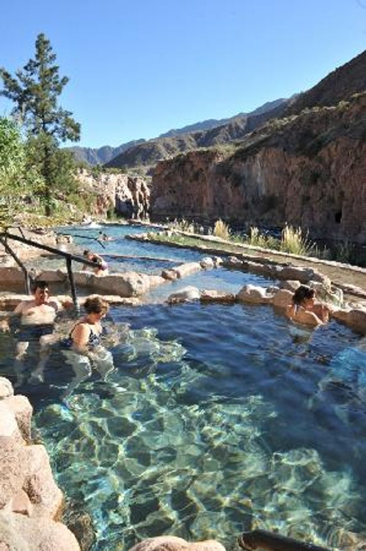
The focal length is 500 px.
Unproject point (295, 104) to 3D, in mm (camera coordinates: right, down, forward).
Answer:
(16780, -25407, 74500)

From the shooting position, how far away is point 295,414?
19.9ft

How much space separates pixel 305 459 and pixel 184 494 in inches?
54.6

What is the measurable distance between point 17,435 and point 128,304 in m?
6.91

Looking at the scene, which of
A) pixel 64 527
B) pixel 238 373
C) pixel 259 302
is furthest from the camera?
pixel 259 302

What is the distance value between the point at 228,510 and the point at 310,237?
32.9m

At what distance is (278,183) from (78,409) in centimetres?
3851

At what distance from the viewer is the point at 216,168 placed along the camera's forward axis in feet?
170

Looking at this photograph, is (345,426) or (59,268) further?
(59,268)

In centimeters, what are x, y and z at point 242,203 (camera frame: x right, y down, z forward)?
(564, -681, 4766)

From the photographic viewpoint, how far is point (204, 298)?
1155cm

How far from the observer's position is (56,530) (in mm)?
3201

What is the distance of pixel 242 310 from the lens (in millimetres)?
10984

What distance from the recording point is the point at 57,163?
35.9 meters

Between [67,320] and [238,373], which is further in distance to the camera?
[67,320]

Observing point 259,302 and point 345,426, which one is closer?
point 345,426

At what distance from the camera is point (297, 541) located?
2.06 metres

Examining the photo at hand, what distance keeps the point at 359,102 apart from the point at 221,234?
58.4ft

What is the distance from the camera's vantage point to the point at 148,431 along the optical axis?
5.58 meters

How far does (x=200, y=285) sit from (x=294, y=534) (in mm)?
10384

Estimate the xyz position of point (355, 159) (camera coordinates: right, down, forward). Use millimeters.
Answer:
(11115, -7500, 32312)

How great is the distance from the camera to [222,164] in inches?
2018

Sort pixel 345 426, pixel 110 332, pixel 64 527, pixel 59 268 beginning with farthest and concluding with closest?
pixel 59 268, pixel 110 332, pixel 345 426, pixel 64 527
